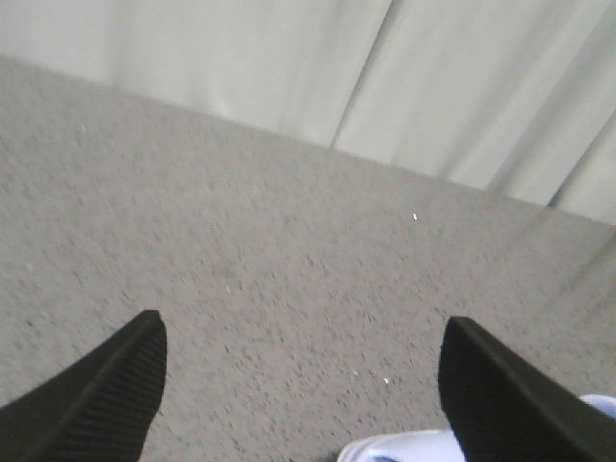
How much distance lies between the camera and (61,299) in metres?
0.281

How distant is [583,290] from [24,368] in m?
0.578

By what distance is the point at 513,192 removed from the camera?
723mm

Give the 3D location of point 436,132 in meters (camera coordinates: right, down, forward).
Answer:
(0.170, -0.106, 0.631)

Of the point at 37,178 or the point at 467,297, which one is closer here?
the point at 37,178

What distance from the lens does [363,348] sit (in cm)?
35.0

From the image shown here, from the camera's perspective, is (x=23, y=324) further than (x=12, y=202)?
No

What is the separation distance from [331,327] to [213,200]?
0.495 feet

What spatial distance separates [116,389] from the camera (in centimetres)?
8.4

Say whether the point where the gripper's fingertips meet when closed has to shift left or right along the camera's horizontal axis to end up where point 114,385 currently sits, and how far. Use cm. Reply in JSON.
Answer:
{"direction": "left", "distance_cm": 3.3}

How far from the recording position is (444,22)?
51.6cm

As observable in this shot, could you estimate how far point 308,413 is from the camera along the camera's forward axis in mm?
290

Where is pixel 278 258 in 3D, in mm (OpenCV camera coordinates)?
(-25, 38, 390)

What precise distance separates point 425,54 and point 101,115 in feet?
1.143

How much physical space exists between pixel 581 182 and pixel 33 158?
75.6 centimetres

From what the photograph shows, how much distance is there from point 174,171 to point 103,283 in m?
0.145

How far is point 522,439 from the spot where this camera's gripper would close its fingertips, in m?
0.052

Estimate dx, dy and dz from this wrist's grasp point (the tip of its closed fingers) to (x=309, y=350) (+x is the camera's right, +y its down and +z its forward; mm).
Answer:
(1, 63, 211)

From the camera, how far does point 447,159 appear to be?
65.9cm

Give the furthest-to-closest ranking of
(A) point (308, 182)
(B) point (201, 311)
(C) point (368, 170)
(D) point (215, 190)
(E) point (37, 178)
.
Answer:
(C) point (368, 170) > (A) point (308, 182) > (D) point (215, 190) > (E) point (37, 178) > (B) point (201, 311)

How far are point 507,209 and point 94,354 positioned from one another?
669mm

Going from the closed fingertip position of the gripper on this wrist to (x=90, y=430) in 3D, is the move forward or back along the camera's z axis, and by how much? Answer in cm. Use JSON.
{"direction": "back", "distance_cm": 4.2}

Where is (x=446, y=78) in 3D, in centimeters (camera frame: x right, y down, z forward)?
(16.9, -16.4, 58.7)

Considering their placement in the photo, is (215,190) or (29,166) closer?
(29,166)

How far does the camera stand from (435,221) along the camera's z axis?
0.554 m

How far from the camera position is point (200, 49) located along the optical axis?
492 millimetres

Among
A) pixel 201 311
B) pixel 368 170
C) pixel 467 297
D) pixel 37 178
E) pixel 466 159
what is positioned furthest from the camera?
pixel 466 159
